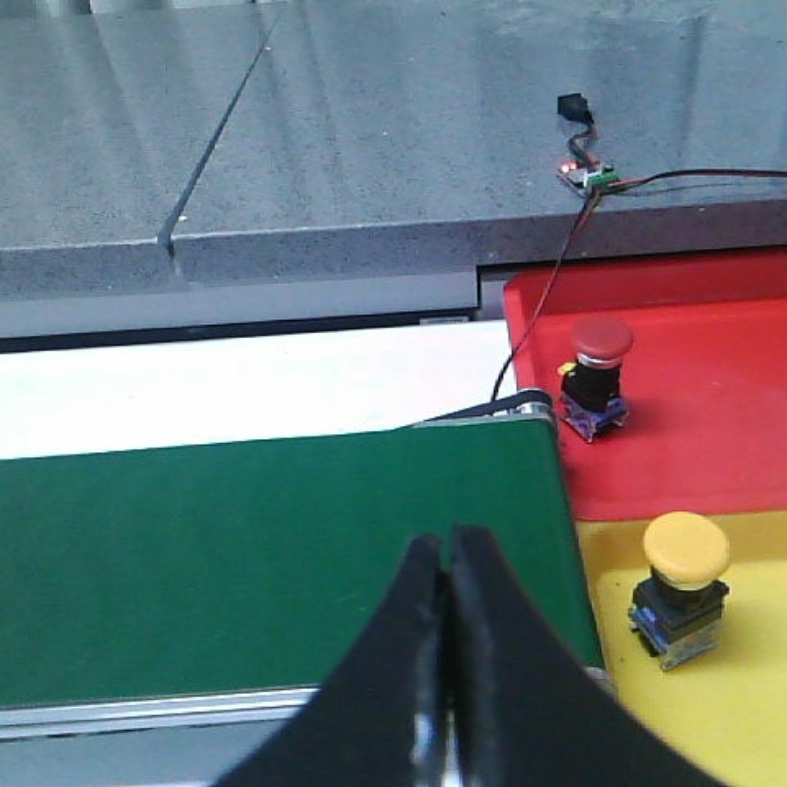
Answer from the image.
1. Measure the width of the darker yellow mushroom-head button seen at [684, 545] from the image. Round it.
4 cm.
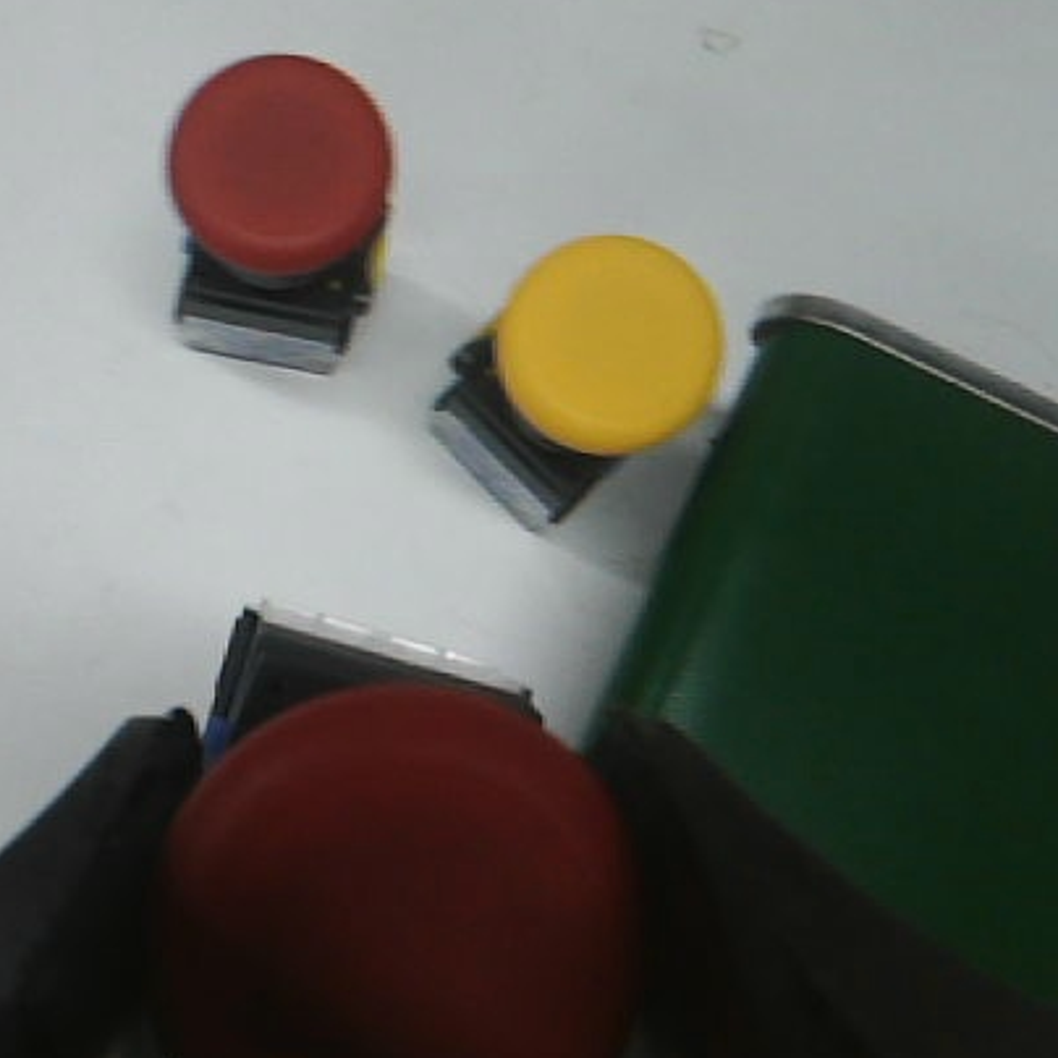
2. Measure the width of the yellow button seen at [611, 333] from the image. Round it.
4 cm.
